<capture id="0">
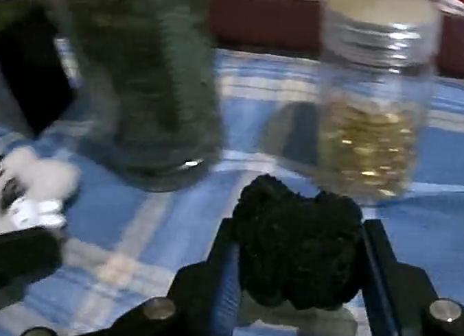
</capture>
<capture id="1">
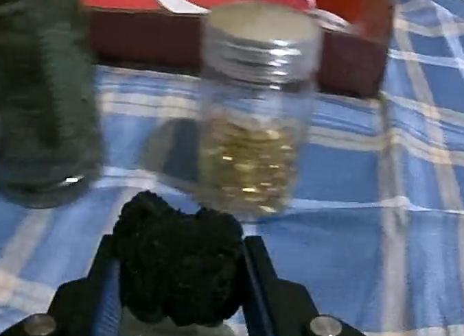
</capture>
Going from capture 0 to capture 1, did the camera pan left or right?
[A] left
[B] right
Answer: B
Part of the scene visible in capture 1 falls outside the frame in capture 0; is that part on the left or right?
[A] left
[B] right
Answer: B
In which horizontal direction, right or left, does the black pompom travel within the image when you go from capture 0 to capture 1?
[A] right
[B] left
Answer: B
